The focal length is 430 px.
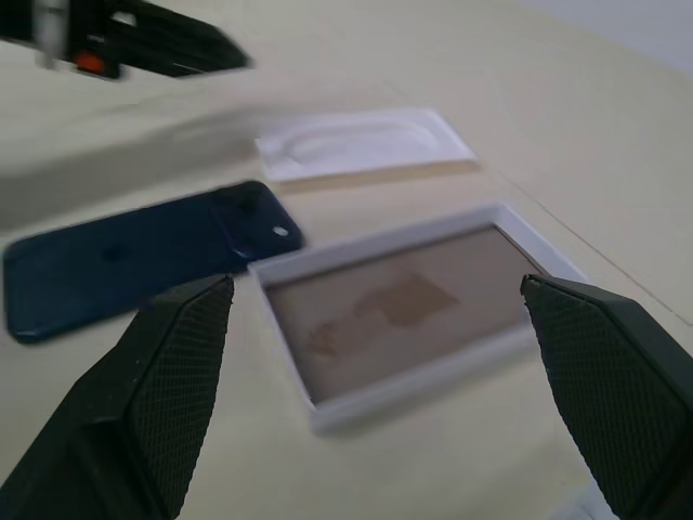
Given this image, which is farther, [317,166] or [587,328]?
[317,166]

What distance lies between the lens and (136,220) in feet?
0.827

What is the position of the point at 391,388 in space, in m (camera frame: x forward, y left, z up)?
(0.182, -0.022, -0.055)

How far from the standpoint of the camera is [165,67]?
0.865 feet

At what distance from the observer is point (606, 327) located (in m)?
0.071

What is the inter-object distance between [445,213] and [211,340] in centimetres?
21.8

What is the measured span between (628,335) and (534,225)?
221mm

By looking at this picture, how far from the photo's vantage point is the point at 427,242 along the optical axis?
255 millimetres

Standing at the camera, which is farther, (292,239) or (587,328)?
(292,239)

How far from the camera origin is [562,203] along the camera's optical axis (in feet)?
0.947

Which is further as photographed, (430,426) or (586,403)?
(430,426)

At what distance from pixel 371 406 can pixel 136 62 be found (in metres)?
0.239

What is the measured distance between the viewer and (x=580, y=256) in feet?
0.835

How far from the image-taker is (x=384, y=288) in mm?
230

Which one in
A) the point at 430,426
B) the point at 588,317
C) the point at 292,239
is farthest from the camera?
the point at 292,239

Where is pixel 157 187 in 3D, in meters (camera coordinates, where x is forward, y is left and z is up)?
(0.279, 0.120, 0.047)

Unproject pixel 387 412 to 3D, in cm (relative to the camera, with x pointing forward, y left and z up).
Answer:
(17.6, -1.9, -6.3)

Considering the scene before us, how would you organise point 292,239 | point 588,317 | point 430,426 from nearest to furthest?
point 588,317 < point 430,426 < point 292,239

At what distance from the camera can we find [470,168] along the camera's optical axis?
1.031ft

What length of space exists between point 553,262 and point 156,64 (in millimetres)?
265

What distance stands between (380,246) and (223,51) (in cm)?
16.5

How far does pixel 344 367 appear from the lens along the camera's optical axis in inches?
7.73
